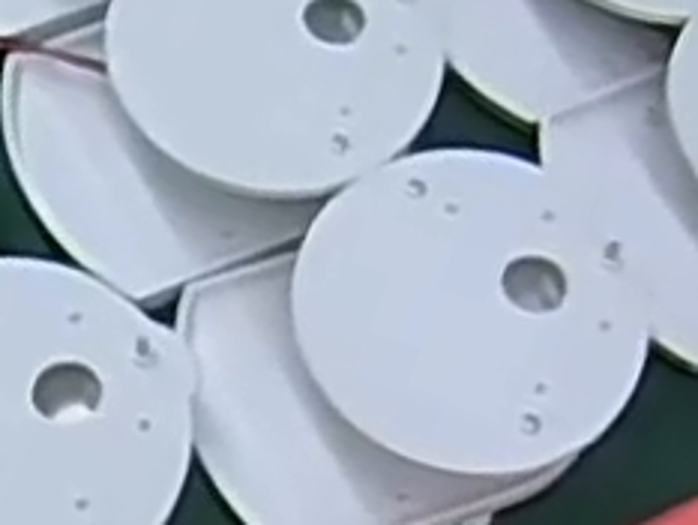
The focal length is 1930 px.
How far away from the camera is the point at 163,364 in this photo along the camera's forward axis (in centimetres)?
33.3

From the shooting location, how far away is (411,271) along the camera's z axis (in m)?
0.349

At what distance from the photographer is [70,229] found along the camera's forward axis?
37.2cm

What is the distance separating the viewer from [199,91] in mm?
361

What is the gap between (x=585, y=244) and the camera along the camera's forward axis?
1.161 feet

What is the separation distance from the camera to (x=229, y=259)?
37.4 cm

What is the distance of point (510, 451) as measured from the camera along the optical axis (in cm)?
33.7

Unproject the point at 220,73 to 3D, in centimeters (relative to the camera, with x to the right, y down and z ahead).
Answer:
(-2.4, -3.5, 36.3)

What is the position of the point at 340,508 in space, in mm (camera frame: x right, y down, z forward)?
(-2, 45, 349)

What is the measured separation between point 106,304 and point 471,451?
2.72 inches

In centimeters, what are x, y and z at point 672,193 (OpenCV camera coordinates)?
(6.4, -1.3, 38.7)

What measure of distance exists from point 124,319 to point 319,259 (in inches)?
1.47

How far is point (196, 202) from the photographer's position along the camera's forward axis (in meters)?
0.380

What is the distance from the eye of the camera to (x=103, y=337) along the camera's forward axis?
335mm
